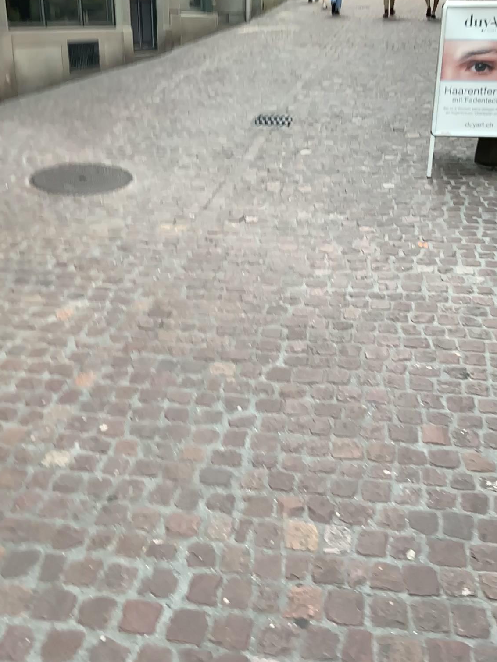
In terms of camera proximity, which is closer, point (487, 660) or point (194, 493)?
point (487, 660)

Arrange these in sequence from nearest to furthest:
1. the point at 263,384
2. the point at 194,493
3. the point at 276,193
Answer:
the point at 194,493
the point at 263,384
the point at 276,193

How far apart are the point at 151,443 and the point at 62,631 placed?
759 millimetres

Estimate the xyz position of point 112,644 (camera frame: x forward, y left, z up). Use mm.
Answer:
(1751, 331, -759)

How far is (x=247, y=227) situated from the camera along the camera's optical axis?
14.1 feet

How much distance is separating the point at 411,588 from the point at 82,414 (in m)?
1.32

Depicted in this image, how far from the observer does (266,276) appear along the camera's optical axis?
11.9ft

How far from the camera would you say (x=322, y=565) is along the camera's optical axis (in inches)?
76.3

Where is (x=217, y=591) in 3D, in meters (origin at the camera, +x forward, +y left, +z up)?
(1.87, 0.08, -0.68)

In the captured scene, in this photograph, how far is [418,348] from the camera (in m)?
2.93

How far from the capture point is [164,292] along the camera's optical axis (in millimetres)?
3489

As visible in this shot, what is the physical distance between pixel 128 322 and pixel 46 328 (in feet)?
1.19

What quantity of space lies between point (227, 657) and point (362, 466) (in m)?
0.80

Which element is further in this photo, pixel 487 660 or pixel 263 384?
pixel 263 384

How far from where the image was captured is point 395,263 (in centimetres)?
371

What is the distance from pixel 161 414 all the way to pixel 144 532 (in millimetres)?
592

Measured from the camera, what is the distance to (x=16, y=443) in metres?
2.46

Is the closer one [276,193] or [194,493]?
[194,493]

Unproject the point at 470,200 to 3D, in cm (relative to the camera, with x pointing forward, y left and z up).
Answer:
(455, -146, 85)

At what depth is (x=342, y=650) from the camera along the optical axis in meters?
1.71

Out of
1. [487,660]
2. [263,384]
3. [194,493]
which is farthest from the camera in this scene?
[263,384]

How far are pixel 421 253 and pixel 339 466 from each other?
6.04ft

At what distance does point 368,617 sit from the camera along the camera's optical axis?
179 cm
